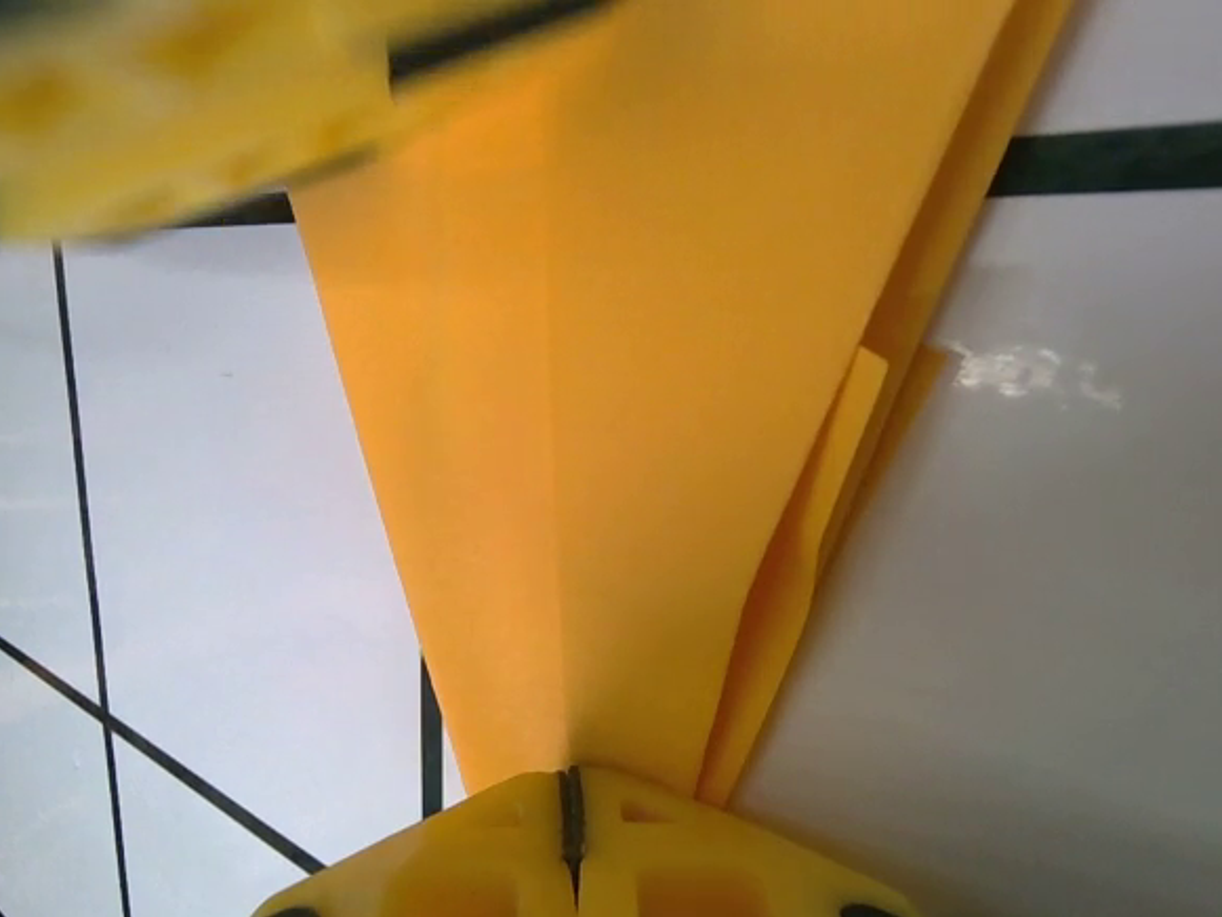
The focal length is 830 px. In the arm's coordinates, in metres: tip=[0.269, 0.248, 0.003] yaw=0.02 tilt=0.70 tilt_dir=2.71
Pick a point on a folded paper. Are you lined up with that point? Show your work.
Folded paper: at (688, 379)
Going straight down, the gripper lands at: (587, 814)
Error right in the picture ≈ 0.015 m
Error up in the picture ≈ 0.049 m
Picture right, in the arm's axes = (cos(yaw), sin(yaw)) = (cos(0.02), sin(0.02)) = (1.000, 0.020)
Picture up, in the arm's axes = (-sin(yaw), cos(yaw)) = (-0.020, 1.000)
Move = error right × picture right + error up × picture up = 0.015 × (1.000, 0.020) + 0.049 × (-0.020, 1.000) = (0.014, 0.049) m
Target = tip + move = (0.269, 0.248) + (0.014, 0.049) = (0.283, 0.297) m
Distance to move = √(0.014² + 0.049²) = 0.051 m
Lined up (within 0.02 m)? 0.051 ≥ 0.02, so no
